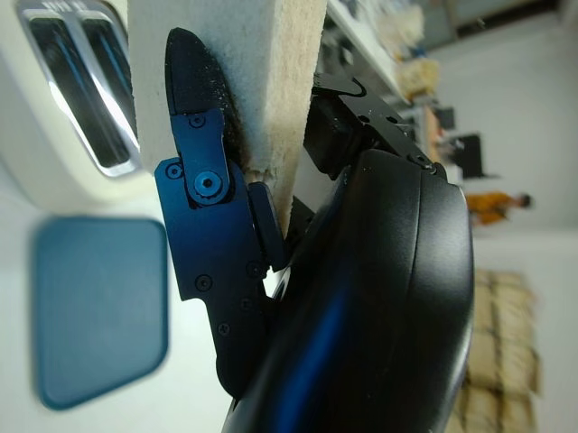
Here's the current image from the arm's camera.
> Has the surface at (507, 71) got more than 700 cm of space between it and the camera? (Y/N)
N
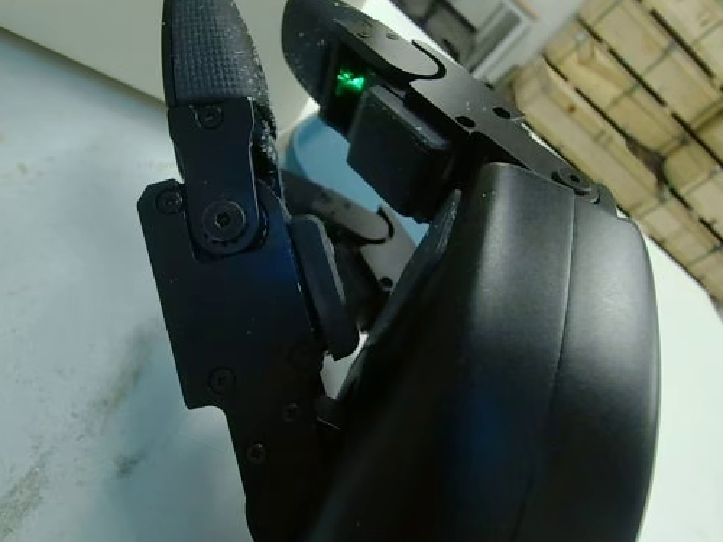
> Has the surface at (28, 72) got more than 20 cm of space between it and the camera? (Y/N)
N
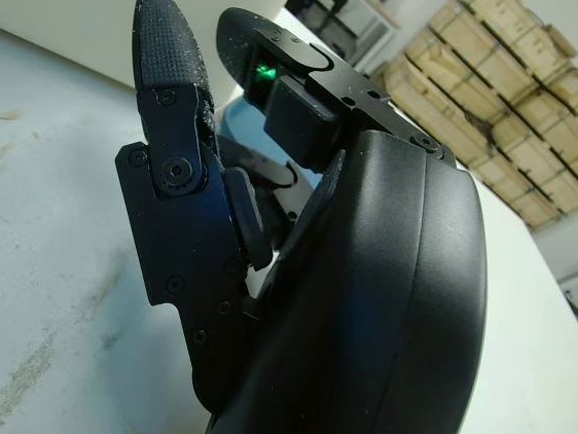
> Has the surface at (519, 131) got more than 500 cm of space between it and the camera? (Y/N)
N
